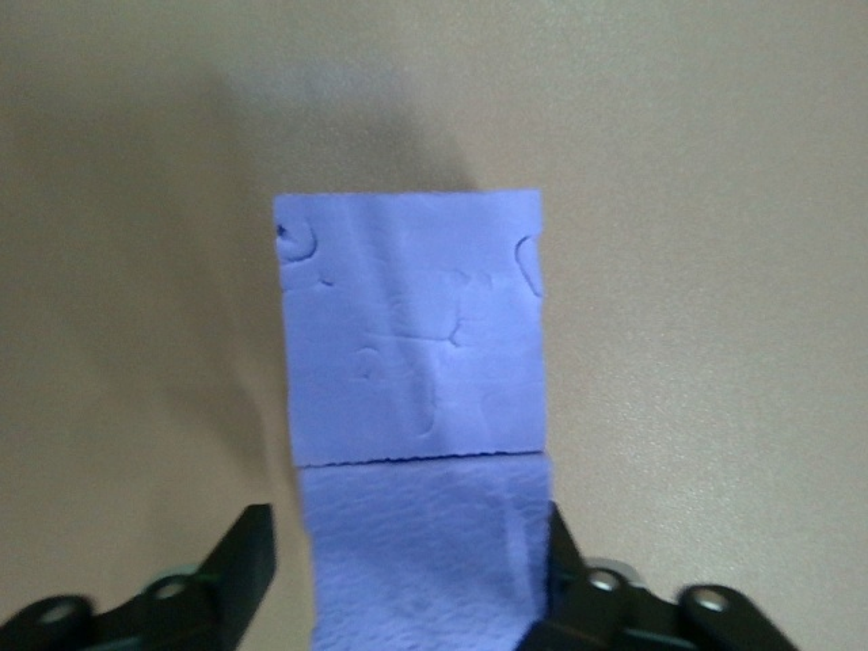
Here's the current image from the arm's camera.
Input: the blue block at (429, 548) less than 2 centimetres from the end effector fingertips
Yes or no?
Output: No.
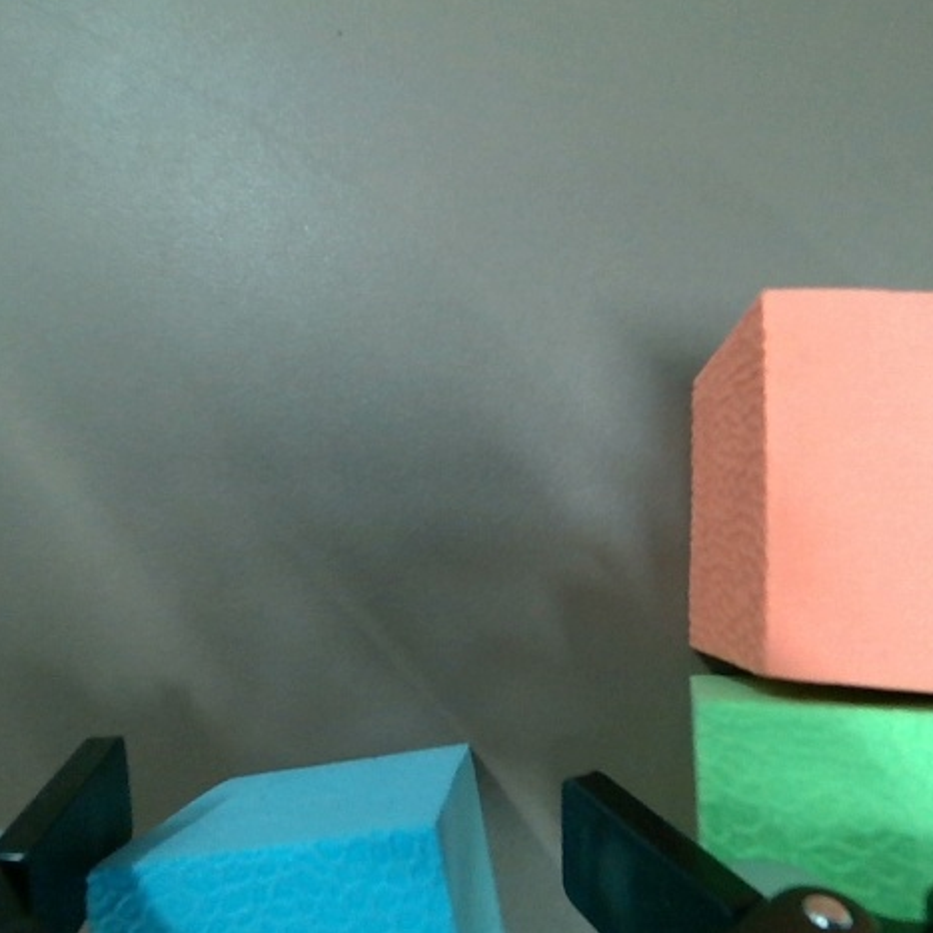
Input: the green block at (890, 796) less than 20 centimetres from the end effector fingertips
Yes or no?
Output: Yes.
